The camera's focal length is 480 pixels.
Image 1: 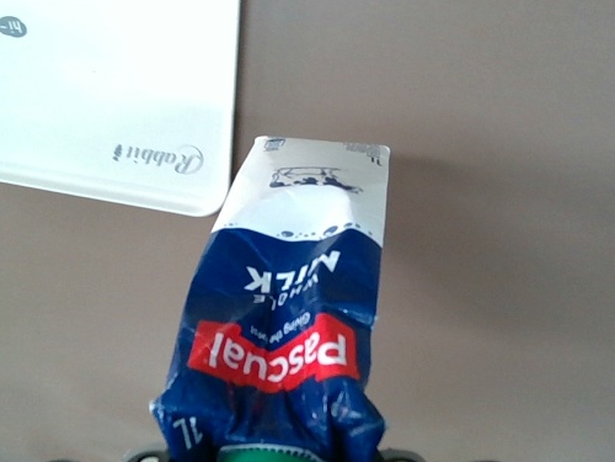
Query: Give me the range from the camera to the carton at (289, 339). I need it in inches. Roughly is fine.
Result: Looks like 5 in.
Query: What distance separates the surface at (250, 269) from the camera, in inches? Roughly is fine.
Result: Maybe 6 in.
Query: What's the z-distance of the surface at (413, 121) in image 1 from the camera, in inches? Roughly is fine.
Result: Maybe 16 in.
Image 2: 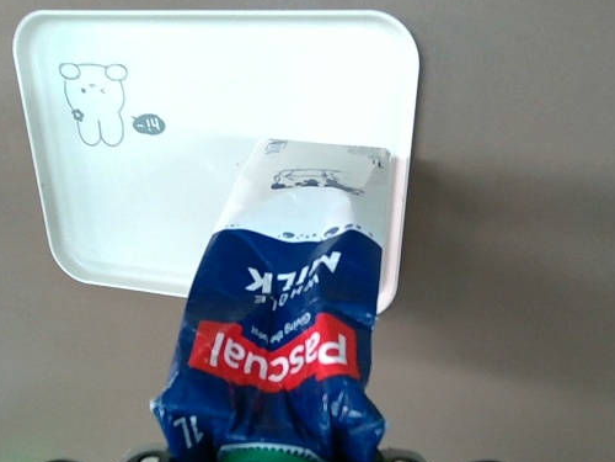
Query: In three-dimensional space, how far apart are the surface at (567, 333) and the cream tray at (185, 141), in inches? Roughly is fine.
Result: I'd say 13 in.
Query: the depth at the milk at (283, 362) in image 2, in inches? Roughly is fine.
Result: About 5 in.
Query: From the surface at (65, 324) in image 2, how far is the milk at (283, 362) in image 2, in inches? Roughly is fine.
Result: Around 17 in, point to point.
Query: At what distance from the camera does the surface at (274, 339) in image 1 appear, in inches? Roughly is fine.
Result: Around 5 in.
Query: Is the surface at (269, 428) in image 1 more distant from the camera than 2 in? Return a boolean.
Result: True
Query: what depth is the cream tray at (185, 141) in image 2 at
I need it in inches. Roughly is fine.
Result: Approximately 15 in.
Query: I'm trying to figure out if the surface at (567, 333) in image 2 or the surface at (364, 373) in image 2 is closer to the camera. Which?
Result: I'd say the surface at (364, 373) in image 2.
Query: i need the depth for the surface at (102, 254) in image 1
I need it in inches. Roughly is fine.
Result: About 20 in.
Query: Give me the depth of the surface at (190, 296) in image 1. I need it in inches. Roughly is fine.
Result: The surface at (190, 296) in image 1 sits about 6 in away.
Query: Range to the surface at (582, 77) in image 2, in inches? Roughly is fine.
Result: Somewhere near 12 in.
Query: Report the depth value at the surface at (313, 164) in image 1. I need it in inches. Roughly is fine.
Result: Approximately 9 in.
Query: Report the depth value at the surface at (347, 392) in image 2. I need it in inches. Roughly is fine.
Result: Estimated at 5 in.
